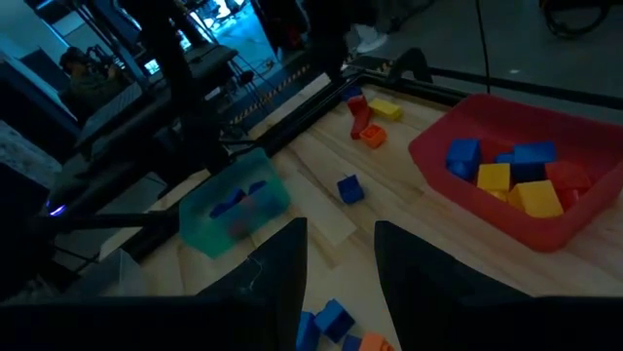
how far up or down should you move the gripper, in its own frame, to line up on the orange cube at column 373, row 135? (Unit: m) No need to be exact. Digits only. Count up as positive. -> -0.06
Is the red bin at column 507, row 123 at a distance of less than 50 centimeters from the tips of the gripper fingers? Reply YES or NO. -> YES
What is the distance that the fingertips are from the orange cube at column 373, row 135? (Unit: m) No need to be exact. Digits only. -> 0.44
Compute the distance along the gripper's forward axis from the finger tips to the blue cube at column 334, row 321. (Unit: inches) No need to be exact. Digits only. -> 6
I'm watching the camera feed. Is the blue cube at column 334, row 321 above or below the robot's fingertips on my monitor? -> below
